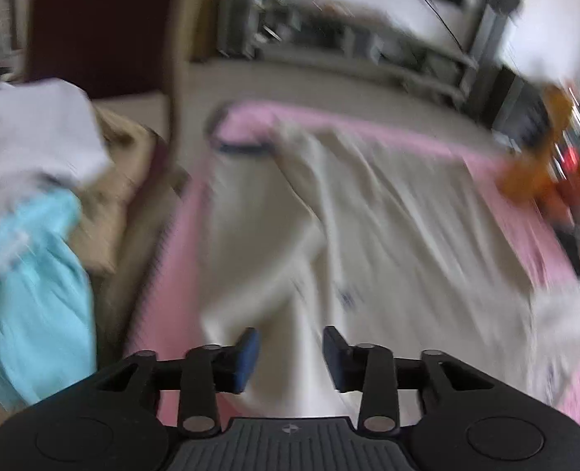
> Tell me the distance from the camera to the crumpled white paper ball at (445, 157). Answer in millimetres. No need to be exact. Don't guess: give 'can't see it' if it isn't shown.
can't see it
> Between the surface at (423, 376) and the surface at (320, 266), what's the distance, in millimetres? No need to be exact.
The actual distance between the surface at (423, 376) and the surface at (320, 266) is close to 238mm.
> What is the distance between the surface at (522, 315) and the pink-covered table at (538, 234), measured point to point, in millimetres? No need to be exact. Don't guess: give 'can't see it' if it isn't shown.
The real-world distance between the surface at (522, 315) and the pink-covered table at (538, 234) is approximately 250mm.
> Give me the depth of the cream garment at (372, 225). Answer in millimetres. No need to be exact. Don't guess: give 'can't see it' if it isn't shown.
The camera is separated from the cream garment at (372, 225) by 375mm.
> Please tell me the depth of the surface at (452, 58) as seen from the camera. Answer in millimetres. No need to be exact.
The camera is separated from the surface at (452, 58) by 1830mm.
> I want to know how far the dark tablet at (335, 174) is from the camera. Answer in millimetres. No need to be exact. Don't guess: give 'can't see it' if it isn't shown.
can't see it
